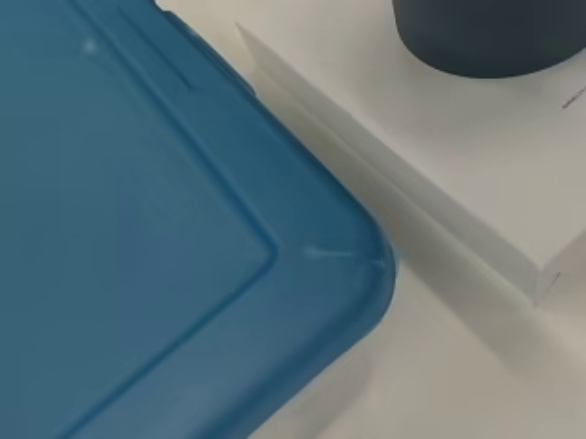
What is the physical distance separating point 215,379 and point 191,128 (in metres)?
0.095

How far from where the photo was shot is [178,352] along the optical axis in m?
0.163

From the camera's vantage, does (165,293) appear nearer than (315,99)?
Yes

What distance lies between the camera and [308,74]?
364 millimetres

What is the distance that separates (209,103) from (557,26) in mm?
202

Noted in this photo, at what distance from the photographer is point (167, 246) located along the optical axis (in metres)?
0.189

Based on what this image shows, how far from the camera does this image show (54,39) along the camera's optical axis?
10.32 inches

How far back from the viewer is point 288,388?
155mm

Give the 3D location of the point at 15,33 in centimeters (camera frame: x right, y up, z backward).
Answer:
(-13.7, 9.1, -27.4)

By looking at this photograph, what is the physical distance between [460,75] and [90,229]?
0.754 feet

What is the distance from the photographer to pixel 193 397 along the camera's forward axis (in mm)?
154

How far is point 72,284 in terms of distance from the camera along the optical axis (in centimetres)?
19.6

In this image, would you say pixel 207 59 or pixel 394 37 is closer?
pixel 207 59

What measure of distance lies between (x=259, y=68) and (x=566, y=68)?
0.216 metres

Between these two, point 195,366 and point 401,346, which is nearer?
point 195,366

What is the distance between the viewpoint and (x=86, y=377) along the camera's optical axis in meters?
0.173

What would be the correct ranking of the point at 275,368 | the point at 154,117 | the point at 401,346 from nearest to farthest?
the point at 275,368 → the point at 154,117 → the point at 401,346

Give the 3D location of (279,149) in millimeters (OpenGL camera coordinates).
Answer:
(-6, 24, -188)

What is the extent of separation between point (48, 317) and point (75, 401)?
0.120 feet

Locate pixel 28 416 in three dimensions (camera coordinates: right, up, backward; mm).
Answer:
(-83, -62, -175)

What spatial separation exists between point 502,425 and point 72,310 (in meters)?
0.201

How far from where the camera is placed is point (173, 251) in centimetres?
18.7

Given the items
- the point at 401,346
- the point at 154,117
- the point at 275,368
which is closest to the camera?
the point at 275,368
